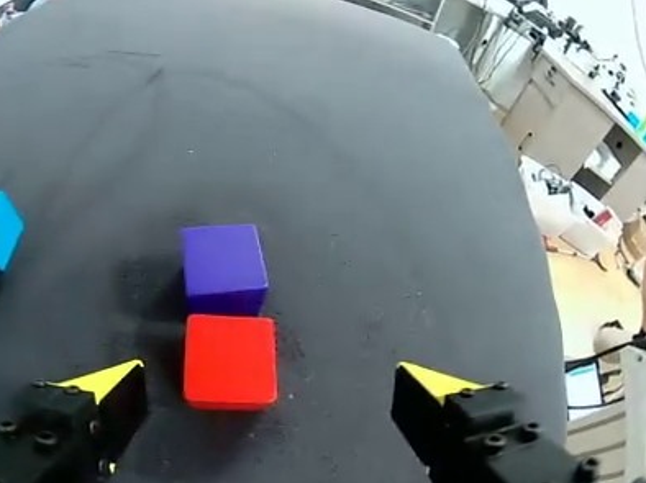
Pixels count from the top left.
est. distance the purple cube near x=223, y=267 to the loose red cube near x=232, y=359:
4 centimeters
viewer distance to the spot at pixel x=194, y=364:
10 centimeters
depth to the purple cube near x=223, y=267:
13 centimeters
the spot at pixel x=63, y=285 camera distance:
13 centimeters
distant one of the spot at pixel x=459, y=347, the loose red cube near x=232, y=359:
the spot at pixel x=459, y=347
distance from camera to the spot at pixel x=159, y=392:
12 centimeters
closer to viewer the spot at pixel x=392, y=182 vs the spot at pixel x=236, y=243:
the spot at pixel x=236, y=243
